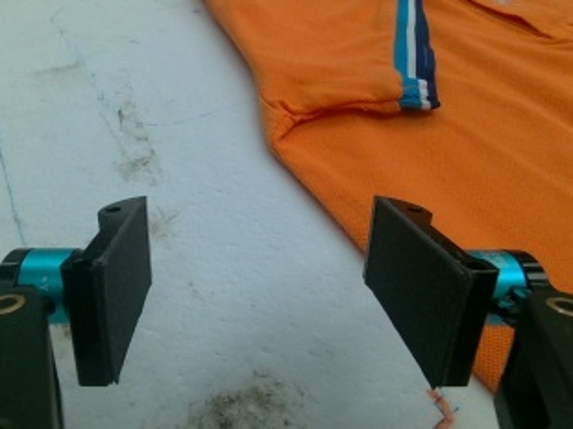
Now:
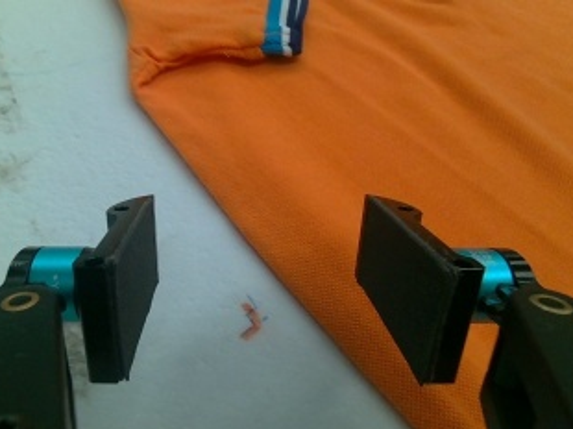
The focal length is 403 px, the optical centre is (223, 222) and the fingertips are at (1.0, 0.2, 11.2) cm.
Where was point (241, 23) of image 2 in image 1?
[375, 76]
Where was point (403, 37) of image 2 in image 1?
[543, 88]
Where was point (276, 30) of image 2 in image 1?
[412, 83]
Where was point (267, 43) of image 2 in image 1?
[405, 97]
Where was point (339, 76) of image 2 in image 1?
[482, 131]
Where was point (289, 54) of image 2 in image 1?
[427, 108]
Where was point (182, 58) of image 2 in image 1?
[316, 111]
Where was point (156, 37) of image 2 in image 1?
[289, 90]
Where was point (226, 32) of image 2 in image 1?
[363, 86]
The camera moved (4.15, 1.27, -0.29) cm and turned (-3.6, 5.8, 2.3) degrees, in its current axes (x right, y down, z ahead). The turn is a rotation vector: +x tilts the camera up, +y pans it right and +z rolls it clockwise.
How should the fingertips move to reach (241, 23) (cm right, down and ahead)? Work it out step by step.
In image 1: (375, 76)
Lens distortion: small
With the camera's turn undone = (375, 76) rotated by (3.6, -5.8, -2.3) degrees = (327, 47)
Shift in x = 327 - 241 = 86 px
Pixels from centre = 327 - 223 = 104 px
Depth = (focal length · move right - pixels from centre · move ahead) / shift = (403 · 4.15 - 104 · (-0.29)) / 86 = (1672.45 - (-30.16)) / 86 = 1702.61 / 86 = 19.8 cm
Right of the camera = (x - centre x) · depth / focal length = (241 - 223) · 19.8 / 403 = 0.9 cm
Down from the camera = (y - centre y) · depth / focal length = (23 - 222) · 19.8 / 403 = -9.8 cm
From the fingertips = (right, down, depth) - fingertips = (0.9, -9.8, 19.8) - (1.0, 0.2, 11.2) = (-0.1, -10.0, 8.6) cm
Between the fingers? no
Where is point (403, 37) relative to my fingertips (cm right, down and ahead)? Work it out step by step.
In image 1: (543, 88)
Lens distortion: small
With the camera's turn undone = (543, 88) rotated by (3.6, -5.8, -2.3) degrees = (482, 58)
Shift in x = 482 - 403 = 79 px
Pixels from centre = 482 - 223 = 259 px
Depth = (focal length · move right - pixels from centre · move ahead) / shift = (403 · 4.15 - 259 · (-0.29)) / 79 = (1672.45 - (-75.11)) / 79 = 1747.56 / 79 = 22.1 cm
Right of the camera = (x - centre x) · depth / focal length = (403 - 223) · 22.1 / 403 = 9.9 cm
Down from the camera = (y - centre y) · depth / focal length = (37 - 222) · 22.1 / 403 = -10.1 cm
From the fingertips = (right, down, depth) - fingertips = (9.9, -10.1, 22.1) - (1.0, 0.2, 11.2) = (8.9, -10.3, 10.9) cm
Between the fingers? no
